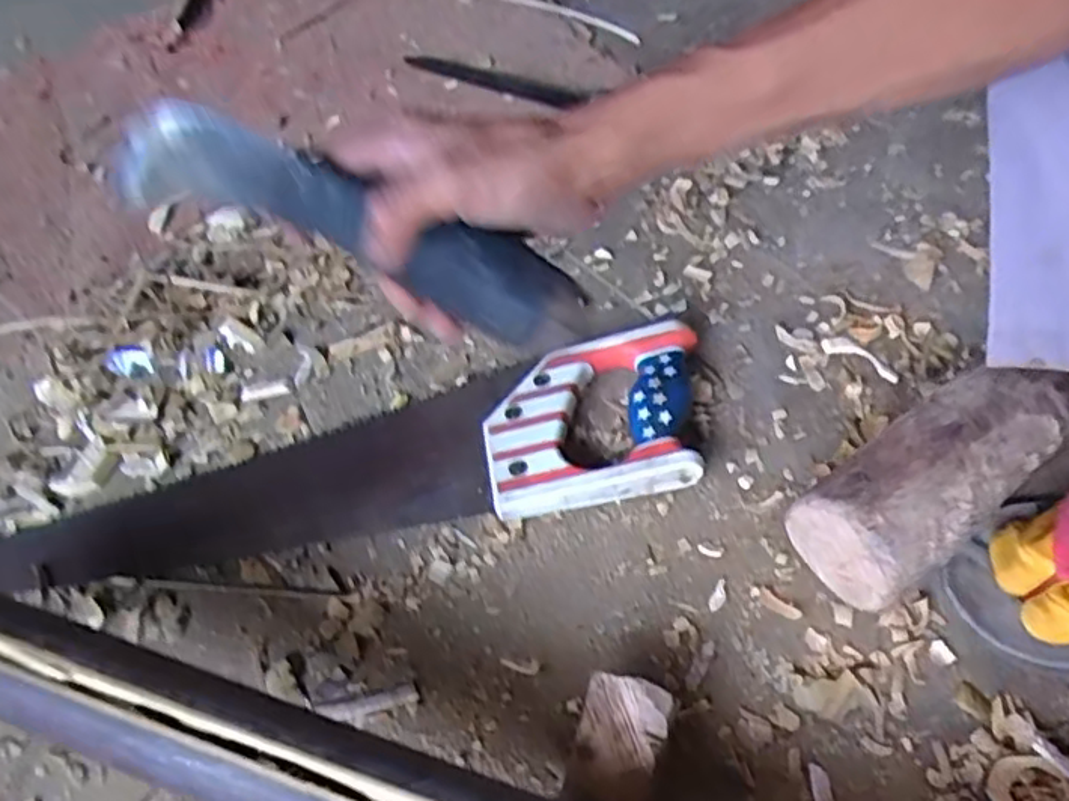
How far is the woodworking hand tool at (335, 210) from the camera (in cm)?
36.4
